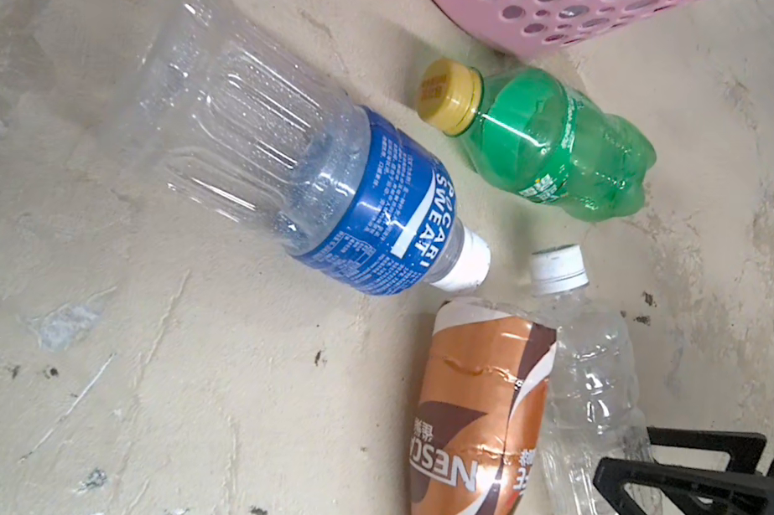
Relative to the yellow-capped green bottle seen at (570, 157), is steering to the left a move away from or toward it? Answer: Away from.
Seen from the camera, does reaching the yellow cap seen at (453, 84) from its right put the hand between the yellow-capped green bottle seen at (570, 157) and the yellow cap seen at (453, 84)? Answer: Yes.
